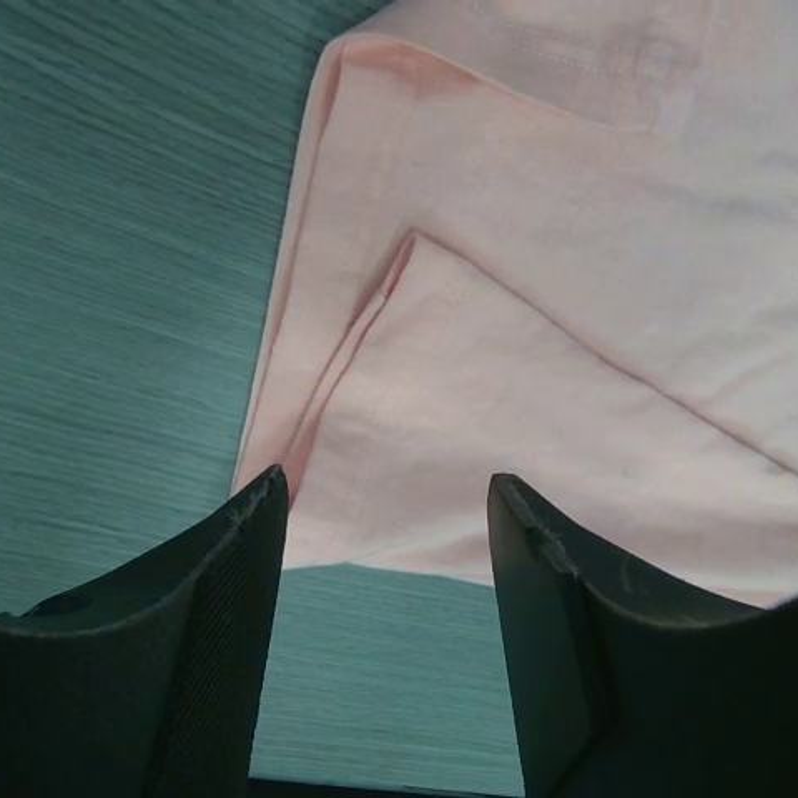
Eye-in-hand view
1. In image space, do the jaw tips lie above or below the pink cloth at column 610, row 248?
below
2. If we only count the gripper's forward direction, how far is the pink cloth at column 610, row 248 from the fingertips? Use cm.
11.6
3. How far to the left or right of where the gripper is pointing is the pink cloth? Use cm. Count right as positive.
+8.0
